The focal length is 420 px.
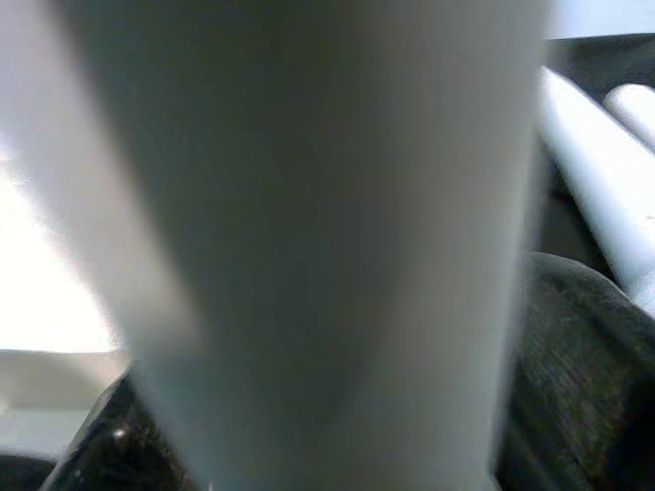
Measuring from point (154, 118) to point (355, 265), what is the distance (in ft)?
0.105

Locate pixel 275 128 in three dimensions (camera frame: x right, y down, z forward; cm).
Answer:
(-0.6, -1.3, 4.9)

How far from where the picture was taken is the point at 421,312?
0.063 meters

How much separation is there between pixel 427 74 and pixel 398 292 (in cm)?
3.0

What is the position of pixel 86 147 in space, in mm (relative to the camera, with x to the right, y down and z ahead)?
(-39, -15, 65)

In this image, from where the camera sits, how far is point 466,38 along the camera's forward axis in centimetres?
4.3

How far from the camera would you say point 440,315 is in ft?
0.208

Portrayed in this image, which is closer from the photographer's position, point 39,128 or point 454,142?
point 454,142

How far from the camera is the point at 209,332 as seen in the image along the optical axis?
64 millimetres

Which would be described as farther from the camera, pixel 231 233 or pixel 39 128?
pixel 39 128

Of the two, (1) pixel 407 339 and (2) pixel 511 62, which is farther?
(1) pixel 407 339

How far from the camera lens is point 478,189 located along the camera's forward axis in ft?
0.176

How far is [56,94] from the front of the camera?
0.213 feet

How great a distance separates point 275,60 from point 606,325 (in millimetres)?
57

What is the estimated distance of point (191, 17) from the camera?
41 mm

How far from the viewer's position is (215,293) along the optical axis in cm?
6.1

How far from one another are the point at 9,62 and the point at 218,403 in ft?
0.274

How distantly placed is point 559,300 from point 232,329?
0.051 m

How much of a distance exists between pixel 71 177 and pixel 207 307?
43 millimetres

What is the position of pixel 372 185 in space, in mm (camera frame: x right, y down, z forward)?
(6, -7, 53)

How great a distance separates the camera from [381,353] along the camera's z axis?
6.6cm
